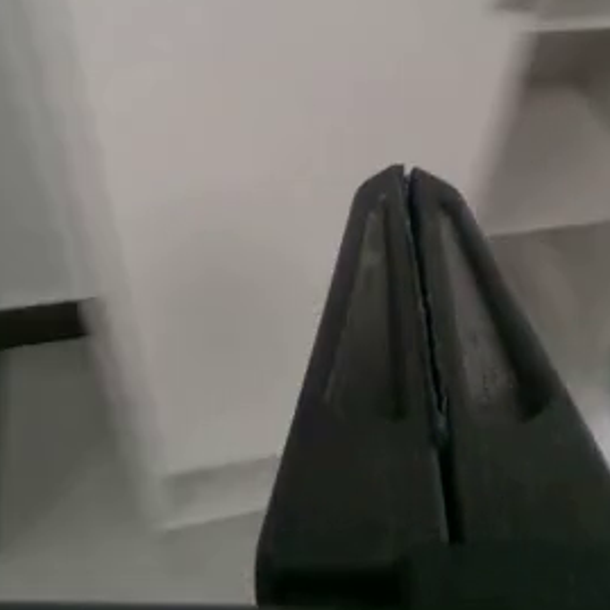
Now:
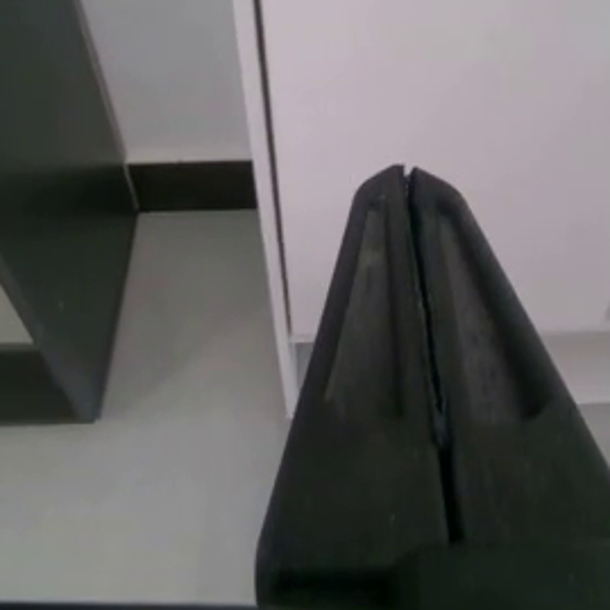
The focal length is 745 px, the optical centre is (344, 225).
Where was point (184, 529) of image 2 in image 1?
out of view
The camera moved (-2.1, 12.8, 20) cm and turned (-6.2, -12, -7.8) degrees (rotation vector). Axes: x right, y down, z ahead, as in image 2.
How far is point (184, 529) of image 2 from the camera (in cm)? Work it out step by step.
In image 1: out of view, so can't triangulate
Depth by eye ≈ 69.3 cm
